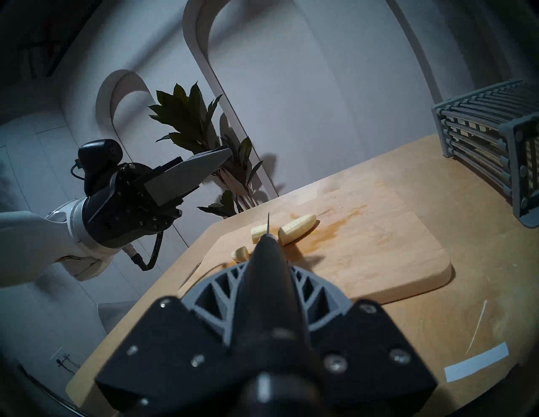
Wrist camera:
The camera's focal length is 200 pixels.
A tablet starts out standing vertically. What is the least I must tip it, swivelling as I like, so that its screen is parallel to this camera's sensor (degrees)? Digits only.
16

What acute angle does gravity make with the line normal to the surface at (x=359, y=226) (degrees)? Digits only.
1

